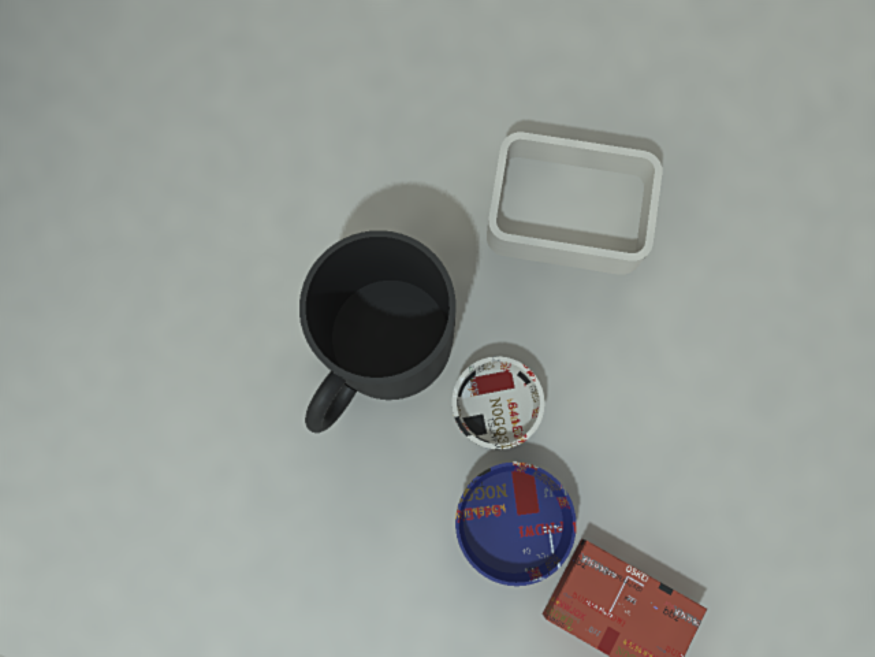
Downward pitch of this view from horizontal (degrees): 80°
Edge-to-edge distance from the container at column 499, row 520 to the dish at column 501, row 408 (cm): 0.8 cm
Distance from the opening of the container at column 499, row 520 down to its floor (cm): 2.2 cm
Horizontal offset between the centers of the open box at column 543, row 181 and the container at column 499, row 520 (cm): 19.6 cm
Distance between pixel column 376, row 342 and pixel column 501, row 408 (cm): 8.7 cm
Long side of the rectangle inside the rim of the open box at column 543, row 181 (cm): 8.9 cm
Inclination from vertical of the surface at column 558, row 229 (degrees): 90°
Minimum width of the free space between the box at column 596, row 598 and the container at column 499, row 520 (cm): 0.7 cm
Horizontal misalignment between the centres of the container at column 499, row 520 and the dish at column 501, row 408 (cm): 6.9 cm
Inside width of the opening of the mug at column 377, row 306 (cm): 7.4 cm
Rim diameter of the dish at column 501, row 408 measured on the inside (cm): 4.9 cm
